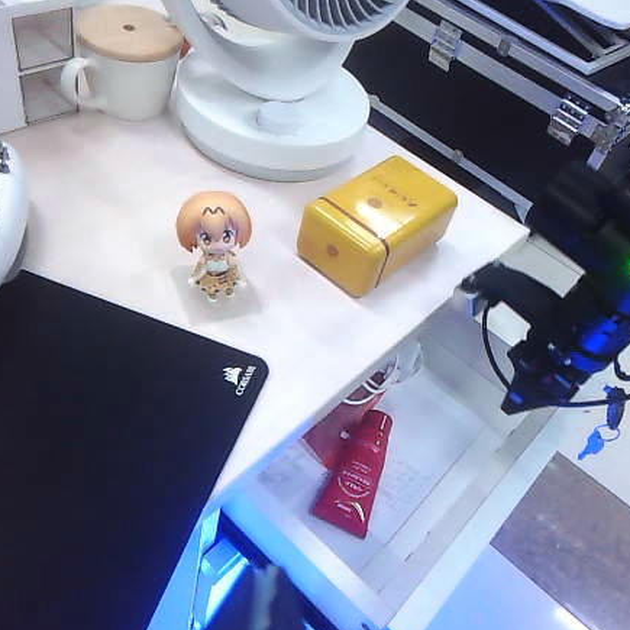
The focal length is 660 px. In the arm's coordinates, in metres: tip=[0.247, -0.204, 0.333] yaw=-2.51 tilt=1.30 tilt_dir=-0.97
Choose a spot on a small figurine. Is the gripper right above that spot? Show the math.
Small figurine: at (215, 223)
Going straight down, the gripper lands: below the image
Gap right in the image ~ -0.051 m
Gap up in the image ~ 0.345 m
Image right, in the arm's axes = (cos(yaw), sin(yaw)) = (cos(-2.51), sin(-2.51)) = (-0.807, -0.590)
Image up, in the arm's axes = (-sin(yaw), cos(yaw)) = (0.590, -0.807)
Move = gap right * image right + gap up * image up = -0.051 * (-0.807, -0.590) + 0.345 * (0.590, -0.807) = (0.245, -0.248) m
New position = tip + move = (0.247, -0.204) + (0.245, -0.248) = (0.492, -0.452) m
Length of the move = sqrt(0.245**2 + (-0.248)**2) = 0.349 m
Lined up (within 0.02 m)? 0.349 >= 0.02, so no
